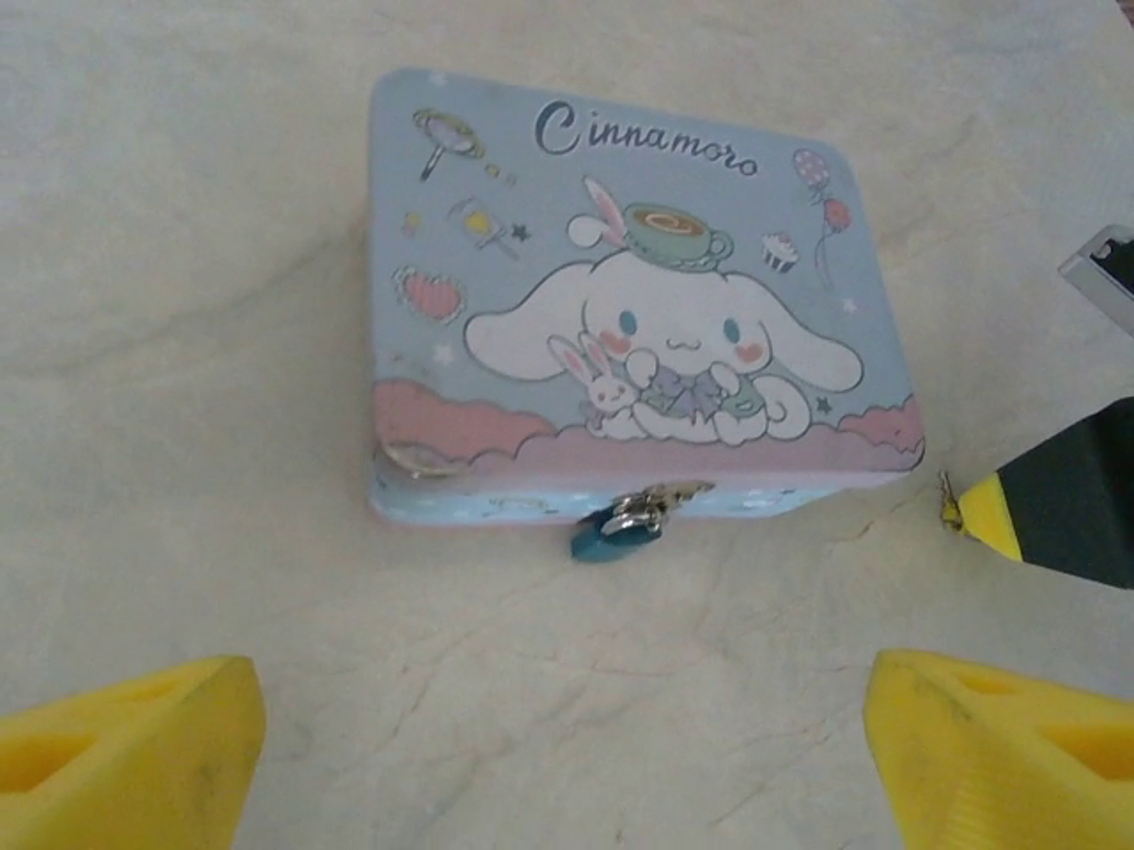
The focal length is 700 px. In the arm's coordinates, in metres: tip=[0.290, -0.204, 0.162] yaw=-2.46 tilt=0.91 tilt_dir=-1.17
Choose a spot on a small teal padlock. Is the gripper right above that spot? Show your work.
Small teal padlock: at (631, 523)
Spot straight below the gripper: (406, 713)
Offset right in the picture ≈ 0.060 m
Offset up in the picture ≈ 0.055 m
Picture right, in the arm's axes = (cos(yaw), sin(yaw)) = (cos(-2.46), sin(-2.46)) = (-0.777, -0.630)
Picture up, in the arm's axes = (-sin(yaw), cos(yaw)) = (0.630, -0.777)
Move = offset right × picture right + offset up × picture up = 0.060 × (-0.777, -0.630) + 0.055 × (0.630, -0.777) = (-0.012, -0.081) m
Target = tip + move = (0.290, -0.204) + (-0.012, -0.081) = (0.278, -0.285) m
Length of the move = √((-0.012)² + (-0.081)²) = 0.082 m
Lined up (within 0.02 m)? 0.082 ≥ 0.02, so no
